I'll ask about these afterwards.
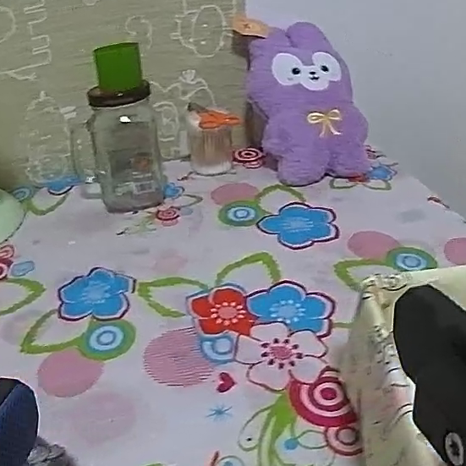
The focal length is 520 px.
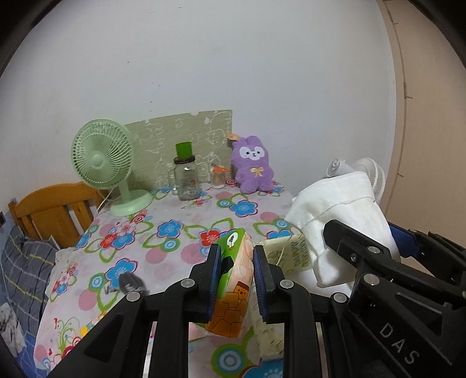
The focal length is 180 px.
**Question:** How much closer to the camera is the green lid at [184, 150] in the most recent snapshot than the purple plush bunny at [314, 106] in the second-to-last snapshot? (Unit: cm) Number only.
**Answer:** 8.9

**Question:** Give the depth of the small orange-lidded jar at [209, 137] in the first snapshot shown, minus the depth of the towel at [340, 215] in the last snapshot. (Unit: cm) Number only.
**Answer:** 52.9

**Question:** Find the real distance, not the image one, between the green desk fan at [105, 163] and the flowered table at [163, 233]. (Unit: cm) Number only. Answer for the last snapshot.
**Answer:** 25.6

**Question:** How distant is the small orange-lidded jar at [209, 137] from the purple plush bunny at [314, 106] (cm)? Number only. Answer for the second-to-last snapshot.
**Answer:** 13.4

